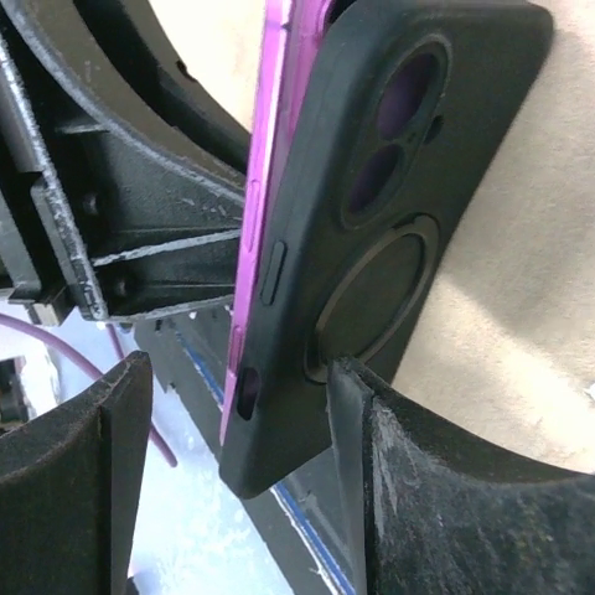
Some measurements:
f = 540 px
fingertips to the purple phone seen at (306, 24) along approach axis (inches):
0.9
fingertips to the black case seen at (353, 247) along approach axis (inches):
0.4
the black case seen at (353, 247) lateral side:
right
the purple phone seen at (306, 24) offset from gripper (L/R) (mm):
right: 13
